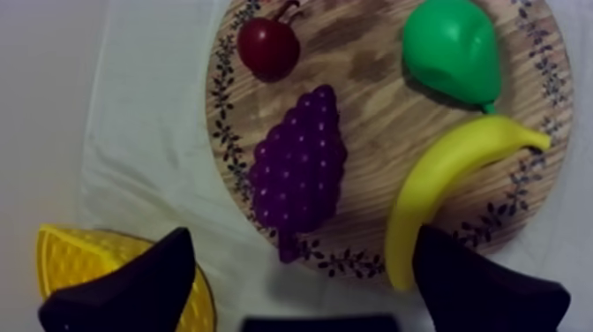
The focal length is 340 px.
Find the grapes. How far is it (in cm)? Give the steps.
Pixel: (300, 168)
Edges: (279, 257), (312, 92)
Apparent span = √((312 - 279)² + (257 - 92)²) = 168 px
True span ≈ 13.1 cm
Distance from the camera = focal length × true span / apparent span = 340 × 13.1 / 168 = 26.5 cm
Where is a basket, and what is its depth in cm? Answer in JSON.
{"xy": [97, 266], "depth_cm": 42.1}
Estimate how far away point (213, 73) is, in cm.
32.3
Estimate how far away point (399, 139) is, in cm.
26.5
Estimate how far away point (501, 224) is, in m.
0.225
